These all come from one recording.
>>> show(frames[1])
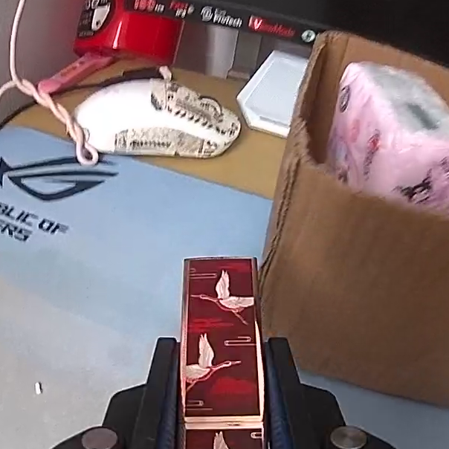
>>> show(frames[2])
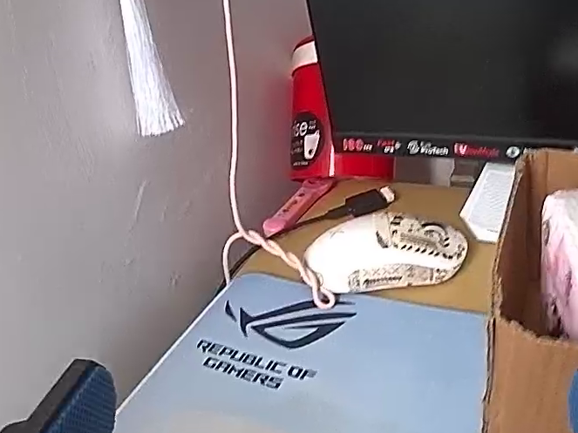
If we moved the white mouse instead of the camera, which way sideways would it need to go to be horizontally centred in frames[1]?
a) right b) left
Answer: a
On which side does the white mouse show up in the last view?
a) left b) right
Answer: b
